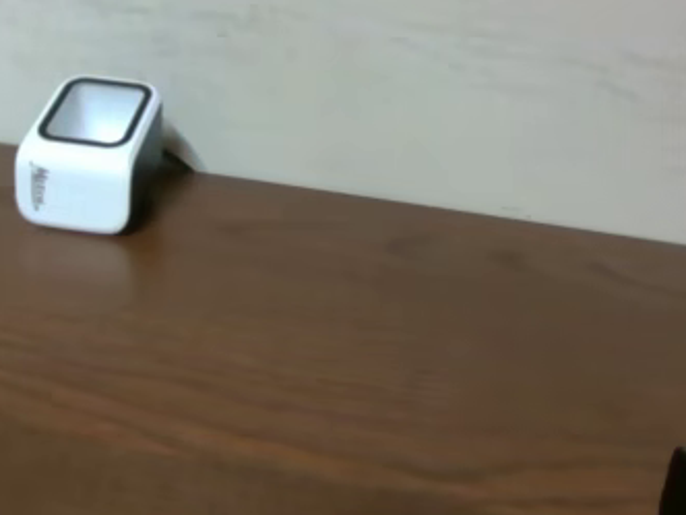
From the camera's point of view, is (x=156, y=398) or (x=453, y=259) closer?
(x=156, y=398)

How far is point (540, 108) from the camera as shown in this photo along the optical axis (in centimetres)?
55.6

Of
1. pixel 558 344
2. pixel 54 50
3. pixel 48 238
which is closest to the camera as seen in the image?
pixel 558 344

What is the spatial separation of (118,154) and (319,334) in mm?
199

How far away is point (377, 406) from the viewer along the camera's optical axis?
0.362 m

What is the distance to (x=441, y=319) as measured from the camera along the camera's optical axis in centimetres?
44.4

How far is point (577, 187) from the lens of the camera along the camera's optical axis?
582 mm

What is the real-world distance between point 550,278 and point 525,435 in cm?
18.5

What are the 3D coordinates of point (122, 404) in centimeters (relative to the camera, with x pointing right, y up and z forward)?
(-11.4, -7.6, 33.9)

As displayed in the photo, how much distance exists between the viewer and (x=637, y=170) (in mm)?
570

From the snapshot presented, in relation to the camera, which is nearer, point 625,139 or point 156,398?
point 156,398

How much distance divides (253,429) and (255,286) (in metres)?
0.136

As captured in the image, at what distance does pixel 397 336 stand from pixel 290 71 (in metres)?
0.262

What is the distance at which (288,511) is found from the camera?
29.2cm

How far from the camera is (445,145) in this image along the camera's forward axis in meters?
0.578

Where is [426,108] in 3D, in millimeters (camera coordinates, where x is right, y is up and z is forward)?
(69, 124, 566)

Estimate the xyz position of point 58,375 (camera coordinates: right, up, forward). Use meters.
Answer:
(-0.154, -0.064, 0.353)

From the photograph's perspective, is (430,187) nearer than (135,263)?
No

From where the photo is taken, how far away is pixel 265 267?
18.75 inches

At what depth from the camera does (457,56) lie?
1.788ft

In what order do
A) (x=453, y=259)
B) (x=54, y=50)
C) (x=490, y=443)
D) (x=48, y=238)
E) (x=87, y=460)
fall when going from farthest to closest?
1. (x=54, y=50)
2. (x=453, y=259)
3. (x=48, y=238)
4. (x=490, y=443)
5. (x=87, y=460)

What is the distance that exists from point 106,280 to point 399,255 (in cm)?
21.5

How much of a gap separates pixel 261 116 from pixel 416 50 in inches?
5.62
